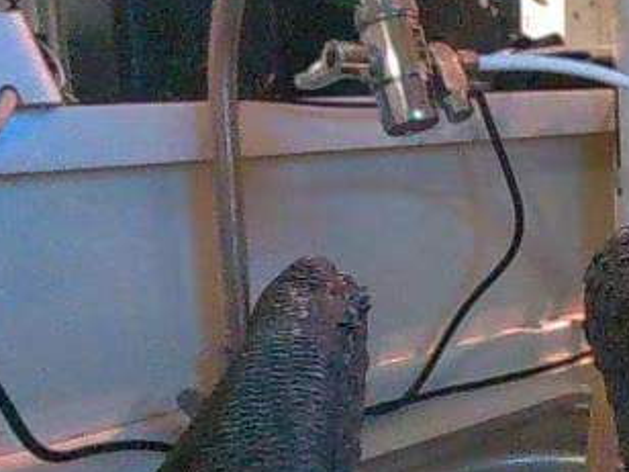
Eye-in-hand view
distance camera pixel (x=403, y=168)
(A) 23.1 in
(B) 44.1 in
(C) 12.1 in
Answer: A
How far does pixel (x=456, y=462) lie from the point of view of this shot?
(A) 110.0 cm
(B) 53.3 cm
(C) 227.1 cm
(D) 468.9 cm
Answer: B
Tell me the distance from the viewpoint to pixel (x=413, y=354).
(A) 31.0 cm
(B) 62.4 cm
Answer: B
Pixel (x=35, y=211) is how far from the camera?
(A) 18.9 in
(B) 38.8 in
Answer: A
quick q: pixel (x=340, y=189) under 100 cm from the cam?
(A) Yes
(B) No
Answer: A
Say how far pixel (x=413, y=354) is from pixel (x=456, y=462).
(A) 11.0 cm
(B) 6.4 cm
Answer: A
